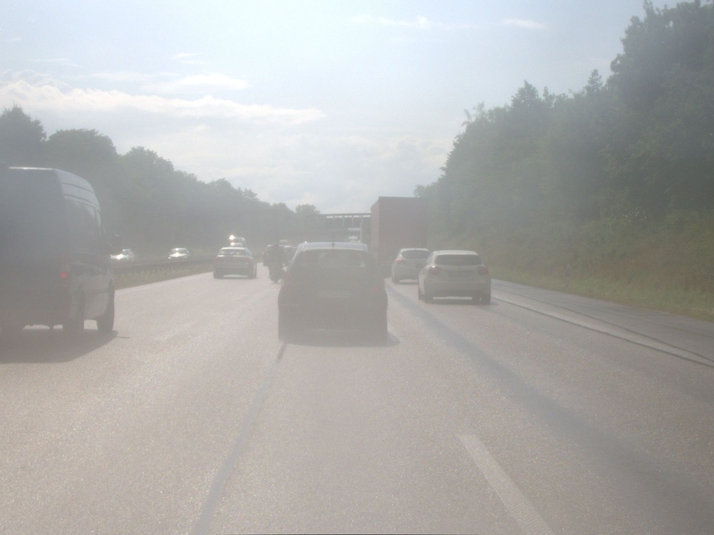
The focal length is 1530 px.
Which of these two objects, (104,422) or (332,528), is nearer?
(332,528)

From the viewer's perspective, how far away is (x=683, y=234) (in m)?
60.3

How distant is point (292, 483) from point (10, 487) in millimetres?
1776

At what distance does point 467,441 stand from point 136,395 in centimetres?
448

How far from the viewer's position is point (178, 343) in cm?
2286

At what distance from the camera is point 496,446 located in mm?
11462

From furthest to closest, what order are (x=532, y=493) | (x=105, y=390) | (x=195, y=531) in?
(x=105, y=390) → (x=532, y=493) → (x=195, y=531)

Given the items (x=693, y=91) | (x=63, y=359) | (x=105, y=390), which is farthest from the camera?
(x=693, y=91)

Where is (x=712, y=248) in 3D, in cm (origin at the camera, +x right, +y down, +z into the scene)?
(1187, -61, 5115)

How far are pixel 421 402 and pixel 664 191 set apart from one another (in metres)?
64.2

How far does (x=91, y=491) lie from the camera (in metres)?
9.41

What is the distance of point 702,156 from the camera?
6911cm

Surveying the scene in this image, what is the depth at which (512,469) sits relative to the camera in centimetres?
1042

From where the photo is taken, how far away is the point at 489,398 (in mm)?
15467

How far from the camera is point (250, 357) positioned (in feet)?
66.7

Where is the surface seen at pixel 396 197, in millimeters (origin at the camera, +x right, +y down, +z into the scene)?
(2081, -3649, 79762)

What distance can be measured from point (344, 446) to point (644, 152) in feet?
225

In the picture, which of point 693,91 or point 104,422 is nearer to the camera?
point 104,422

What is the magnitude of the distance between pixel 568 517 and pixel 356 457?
101 inches

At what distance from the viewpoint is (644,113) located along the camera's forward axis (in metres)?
70.5

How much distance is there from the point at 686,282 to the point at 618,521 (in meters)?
42.5

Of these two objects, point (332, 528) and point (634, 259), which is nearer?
point (332, 528)

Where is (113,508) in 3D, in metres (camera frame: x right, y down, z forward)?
(-1.39, 1.37, 8.76)
